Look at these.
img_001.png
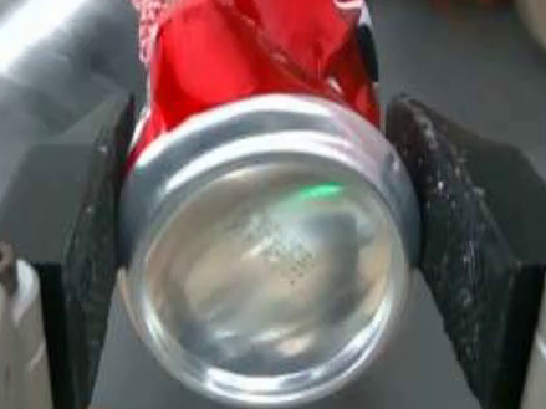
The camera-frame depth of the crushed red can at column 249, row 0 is 130mm.
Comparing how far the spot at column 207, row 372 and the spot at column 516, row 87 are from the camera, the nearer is the spot at column 207, row 372.
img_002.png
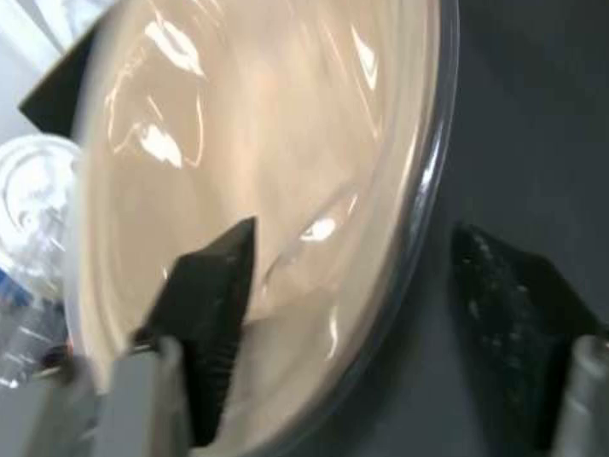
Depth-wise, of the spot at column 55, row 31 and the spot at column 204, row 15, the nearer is the spot at column 204, row 15.
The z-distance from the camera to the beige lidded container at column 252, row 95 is 183mm.
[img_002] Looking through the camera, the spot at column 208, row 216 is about 180mm away.
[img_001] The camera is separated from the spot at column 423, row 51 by 302mm.
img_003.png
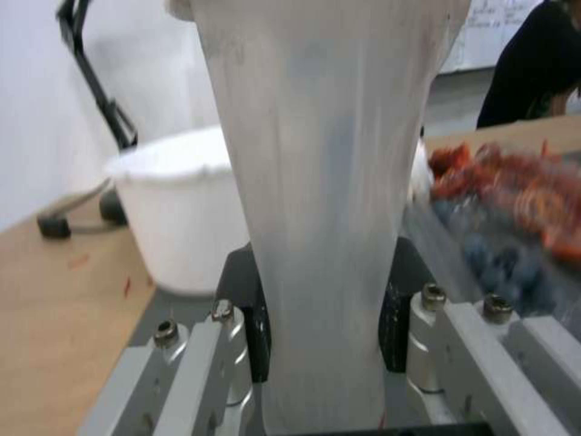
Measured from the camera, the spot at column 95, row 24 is 574mm away.
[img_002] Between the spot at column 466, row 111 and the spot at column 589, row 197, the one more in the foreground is the spot at column 589, row 197.
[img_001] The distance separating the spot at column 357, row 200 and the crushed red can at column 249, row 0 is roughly 42mm.
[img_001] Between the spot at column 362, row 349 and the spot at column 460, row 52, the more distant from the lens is the spot at column 460, row 52.
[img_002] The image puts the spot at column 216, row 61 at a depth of 189mm.
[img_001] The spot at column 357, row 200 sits 113mm from the camera.
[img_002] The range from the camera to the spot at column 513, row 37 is 196mm.
